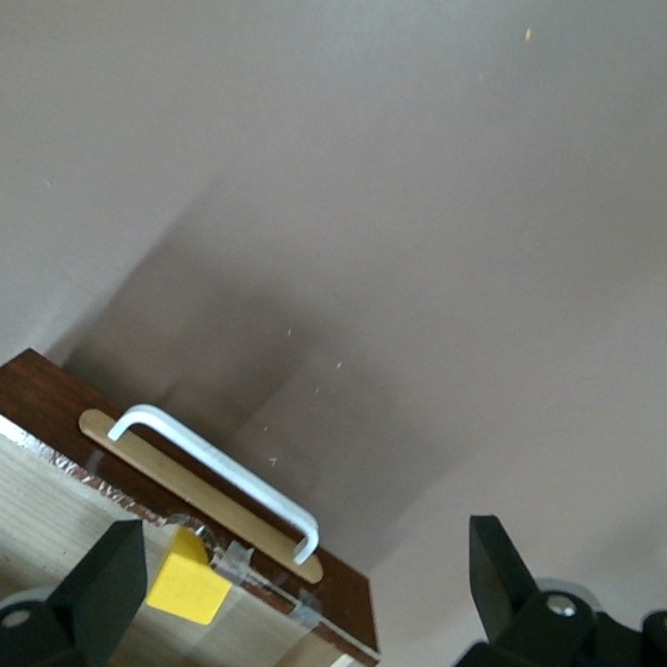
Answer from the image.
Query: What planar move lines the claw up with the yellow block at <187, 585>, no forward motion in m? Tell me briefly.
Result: 0.096 meters left and 0.141 meters down in the tool frame.
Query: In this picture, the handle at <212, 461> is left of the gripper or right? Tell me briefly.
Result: Left, that's it.
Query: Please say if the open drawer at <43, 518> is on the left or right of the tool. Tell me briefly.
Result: I'm going with left.
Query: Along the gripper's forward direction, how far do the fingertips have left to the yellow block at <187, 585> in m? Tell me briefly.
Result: Around 0.199 meters forward.
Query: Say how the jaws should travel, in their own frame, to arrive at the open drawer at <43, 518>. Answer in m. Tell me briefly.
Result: It's 0.214 meters left, 0.112 meters down and 0.239 meters forward.
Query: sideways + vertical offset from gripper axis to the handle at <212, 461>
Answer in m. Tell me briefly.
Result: Shift 0.076 meters left and 0.054 meters down.
